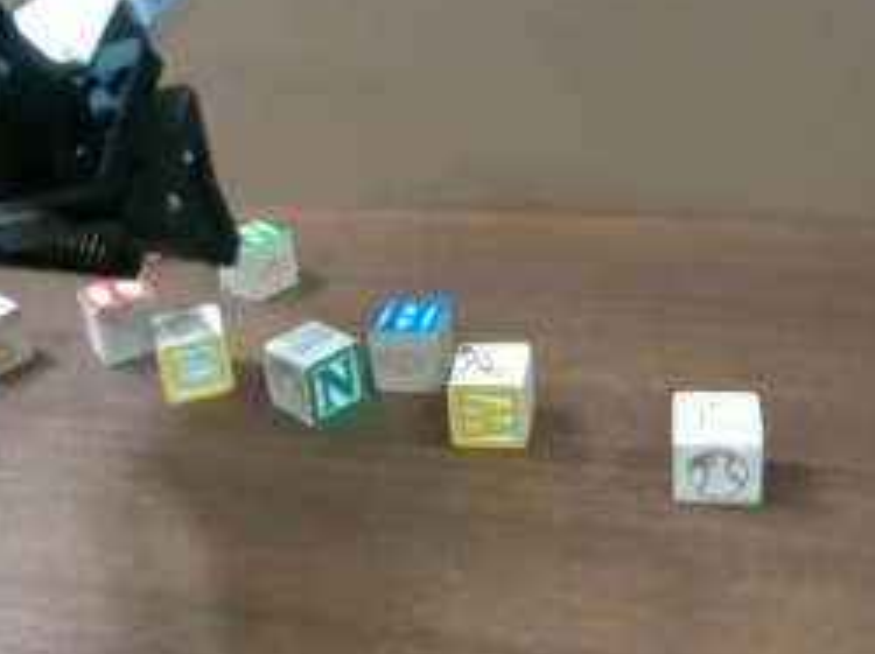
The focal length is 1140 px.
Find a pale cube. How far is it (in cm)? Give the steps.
Location: (715, 417)
Edge pixels: (717, 393), (717, 501)
Size in the image = 501 - 393 = 108 px
Actual size: about 3.8 cm
Distance = focal length * actual size / size in the image = 1140 * 3.8 / 108 = 40.1 cm
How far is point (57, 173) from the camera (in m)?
0.40
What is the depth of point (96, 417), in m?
0.49
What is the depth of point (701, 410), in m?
0.40
